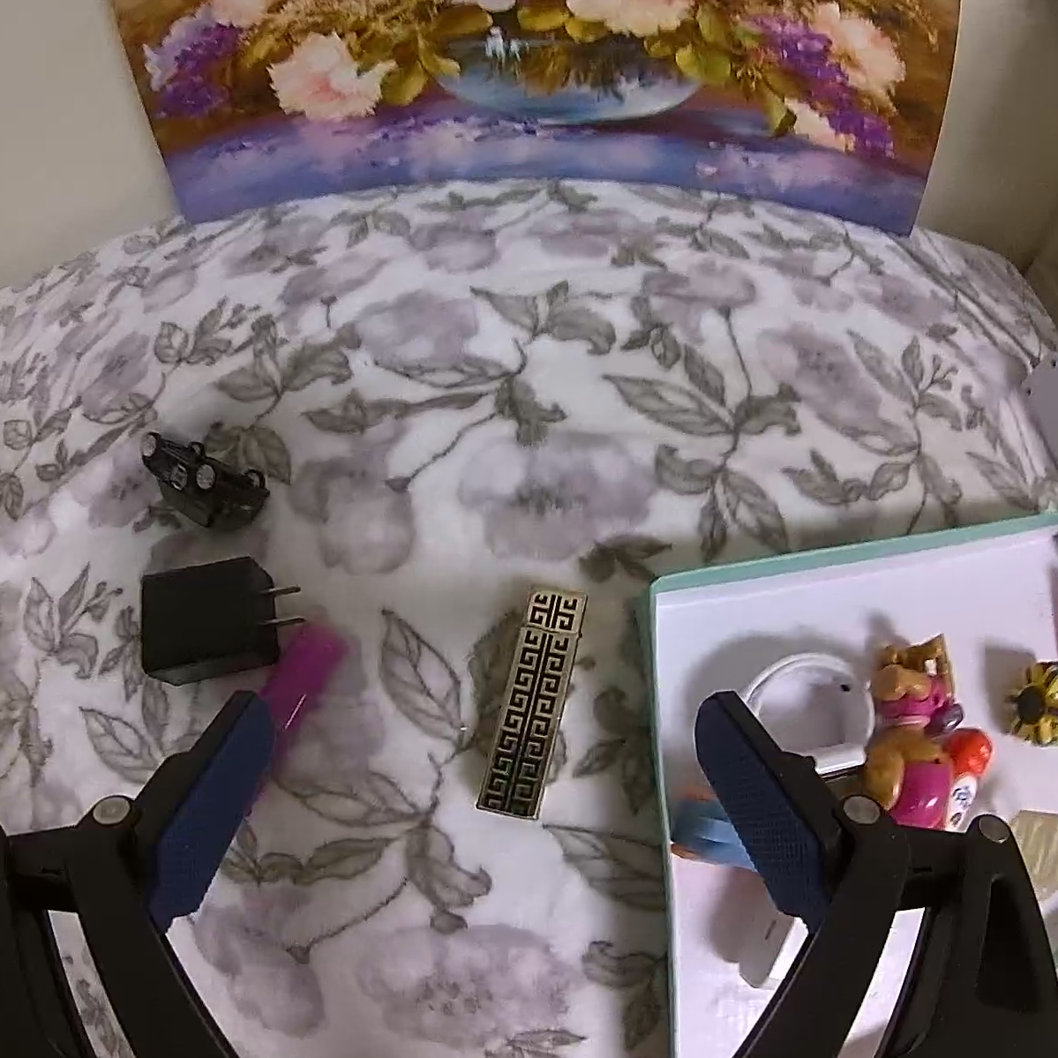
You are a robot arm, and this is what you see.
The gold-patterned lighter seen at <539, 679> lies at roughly 176 millimeters from the camera.
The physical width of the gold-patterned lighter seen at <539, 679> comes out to 19 millimeters.
